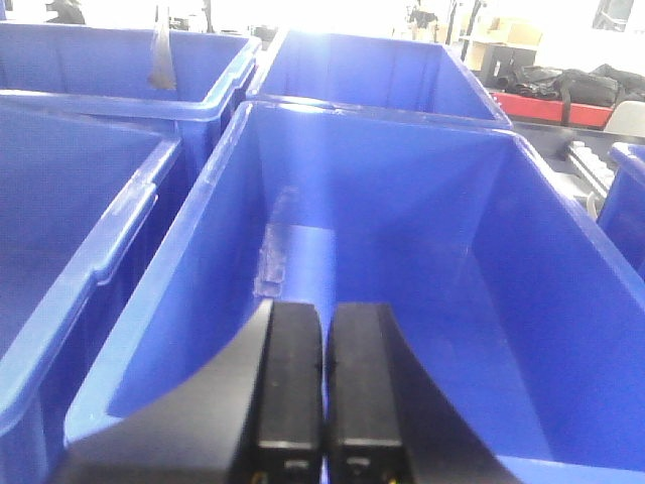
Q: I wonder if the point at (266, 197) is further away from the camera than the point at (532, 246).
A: Yes
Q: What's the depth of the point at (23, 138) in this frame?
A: The scene depth at the point at (23, 138) is 508 mm.
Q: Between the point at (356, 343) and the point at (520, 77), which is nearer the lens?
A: Of the point at (520, 77) and the point at (356, 343), the lower depth value goes to the point at (356, 343).
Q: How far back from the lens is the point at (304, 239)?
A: The distance between the lens and the point at (304, 239) is 656 mm.
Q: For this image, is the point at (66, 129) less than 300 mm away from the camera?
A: No
